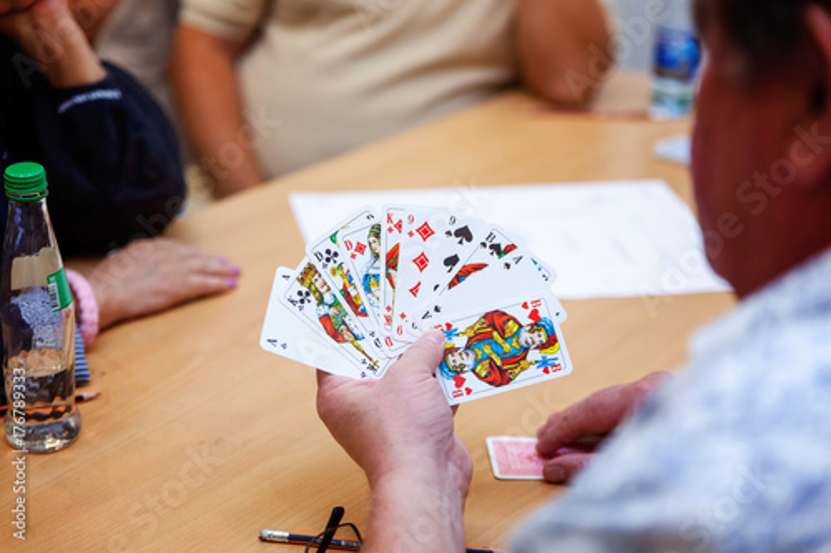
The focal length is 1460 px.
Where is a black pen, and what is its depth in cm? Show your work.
Position in the image: (331, 545)
Endpoints: (260, 535), (492, 552)
Span in pixels = sqrt((492 - 260)^2 + (552 - 535)^2) = 233 px
Actual span: about 14.1 cm
Depth = focal length * actual span / span in pixels = 1460 * 14.1 / 233 = 88.4 cm
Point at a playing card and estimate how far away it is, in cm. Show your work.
Position in the image: (491, 278)
Endpoints: (413, 309), (542, 263)
Span in pixels = sqrt((542 - 413)^2 + (309 - 263)^2) = 137 px
Actual span: about 9.0 cm
Depth = focal length * actual span / span in pixels = 1460 * 9.0 / 137 = 95.9 cm
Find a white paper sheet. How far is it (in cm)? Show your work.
Position in the image: (564, 230)
Endpoints: (291, 196), (727, 286)
Span in pixels = sqrt((727 - 291)^2 + (286 - 196)^2) = 445 px
Actual span: about 38.7 cm
Depth = focal length * actual span / span in pixels = 1460 * 38.7 / 445 = 127.0 cm
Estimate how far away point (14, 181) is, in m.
0.925
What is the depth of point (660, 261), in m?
1.223
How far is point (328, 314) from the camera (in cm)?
94.9
